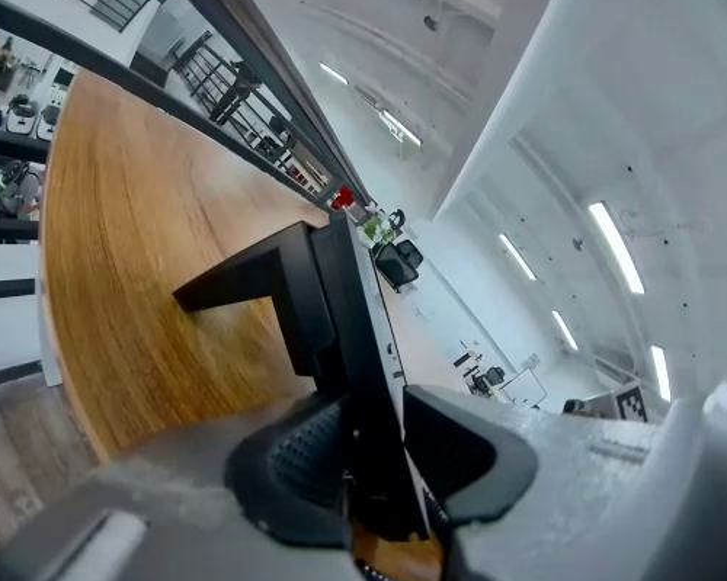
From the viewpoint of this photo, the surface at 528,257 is 434.4 centimetres away.
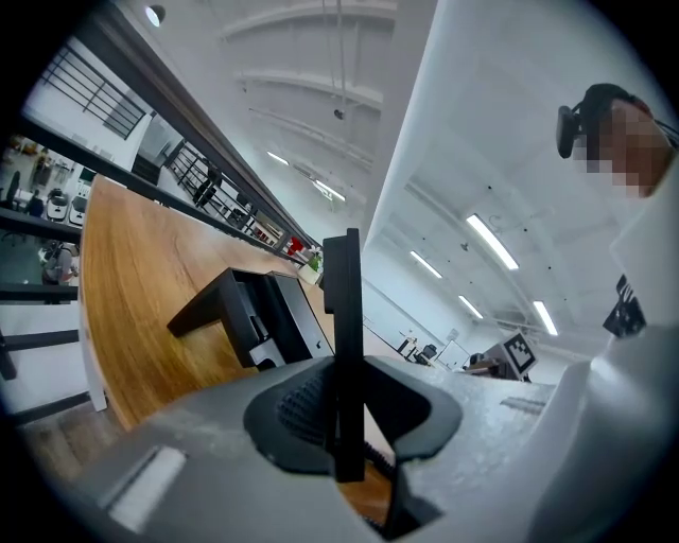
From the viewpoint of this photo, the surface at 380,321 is 530.1 centimetres away.
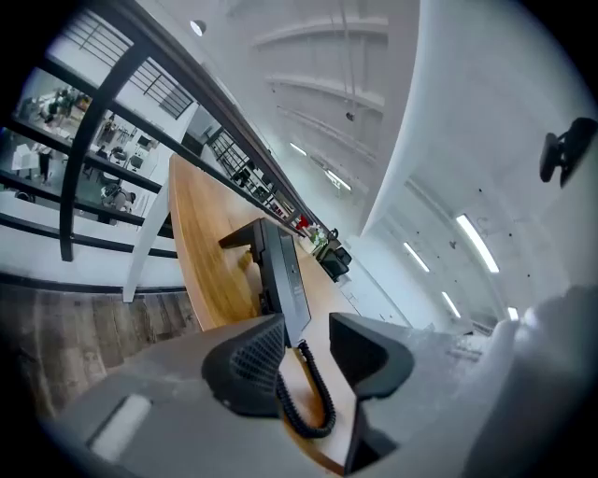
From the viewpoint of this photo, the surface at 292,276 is 24.7 centimetres away.
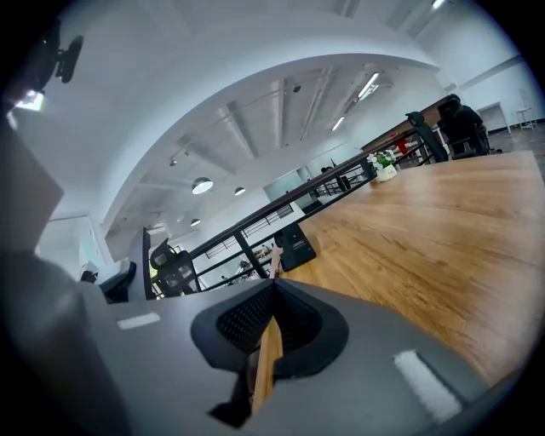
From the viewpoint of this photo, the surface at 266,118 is 354.1 centimetres away.
